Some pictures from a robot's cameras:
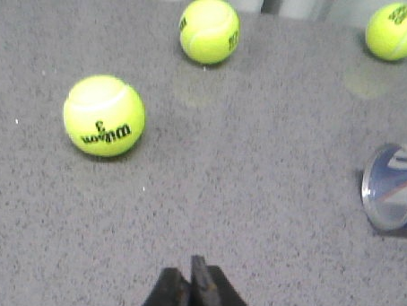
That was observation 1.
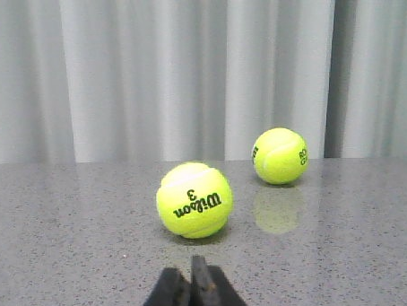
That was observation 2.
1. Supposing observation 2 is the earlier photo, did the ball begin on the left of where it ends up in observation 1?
no
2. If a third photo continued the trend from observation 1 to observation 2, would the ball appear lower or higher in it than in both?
lower
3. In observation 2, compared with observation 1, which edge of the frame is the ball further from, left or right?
left
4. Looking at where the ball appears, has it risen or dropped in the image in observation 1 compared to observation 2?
risen
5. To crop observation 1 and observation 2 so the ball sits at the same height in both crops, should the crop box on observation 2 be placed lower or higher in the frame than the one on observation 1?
lower
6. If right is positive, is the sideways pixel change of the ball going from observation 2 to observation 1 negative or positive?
negative
